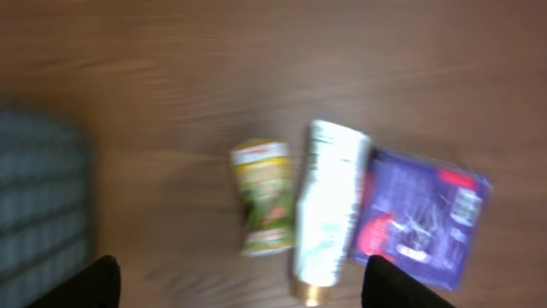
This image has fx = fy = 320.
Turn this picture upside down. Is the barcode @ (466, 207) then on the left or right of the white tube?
Left.
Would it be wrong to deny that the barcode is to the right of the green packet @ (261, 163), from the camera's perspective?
Yes.
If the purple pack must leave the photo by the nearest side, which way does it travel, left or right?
Right.
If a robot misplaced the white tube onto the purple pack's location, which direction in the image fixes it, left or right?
Left.
